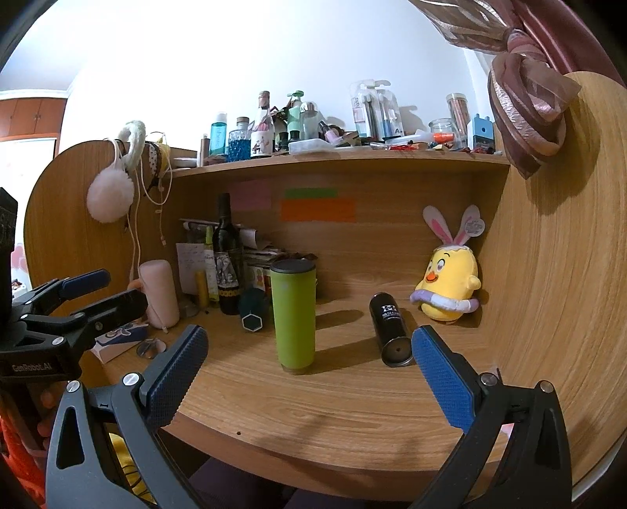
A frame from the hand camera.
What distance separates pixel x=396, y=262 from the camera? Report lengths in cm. about 61.8 cm
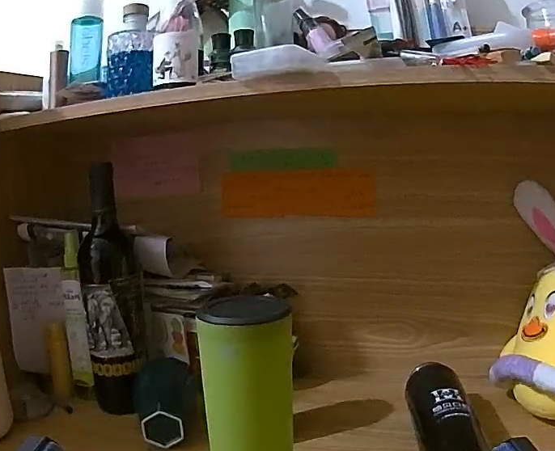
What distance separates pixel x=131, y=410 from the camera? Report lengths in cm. about 54.4 cm
